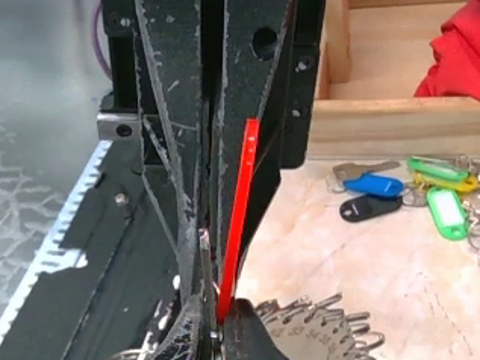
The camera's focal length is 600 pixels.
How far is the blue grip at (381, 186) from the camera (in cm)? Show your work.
Real size ≈ 4.2 cm
Edges: (348, 180), (401, 190)
Size in pixels = sqrt((401 - 348)^2 + (190 - 180)^2) = 54 px
Distance from the camera = focal length * real size / size in pixels = 600 * 4.2 / 54 = 46.7 cm
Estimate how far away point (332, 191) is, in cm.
47.3
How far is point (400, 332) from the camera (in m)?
0.386
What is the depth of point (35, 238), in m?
0.487
